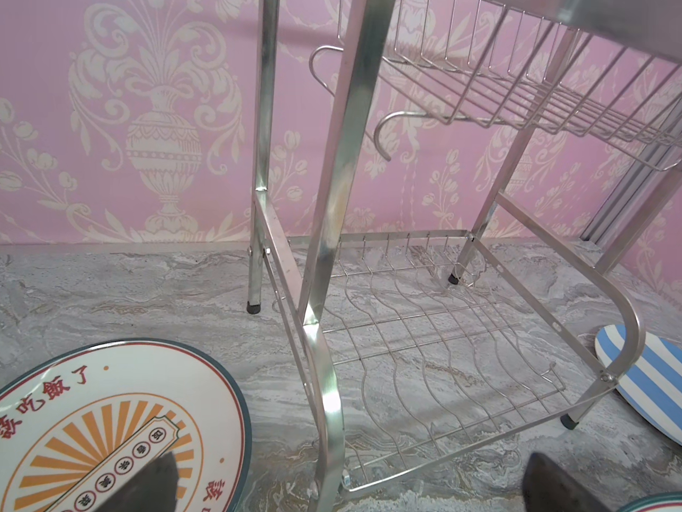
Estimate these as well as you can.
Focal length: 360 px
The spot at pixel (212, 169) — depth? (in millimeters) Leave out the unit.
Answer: 470
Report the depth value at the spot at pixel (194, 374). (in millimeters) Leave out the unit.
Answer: 326
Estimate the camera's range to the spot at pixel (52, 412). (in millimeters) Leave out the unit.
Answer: 285
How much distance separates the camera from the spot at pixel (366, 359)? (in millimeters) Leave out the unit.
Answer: 402
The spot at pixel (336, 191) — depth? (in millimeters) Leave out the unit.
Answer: 167
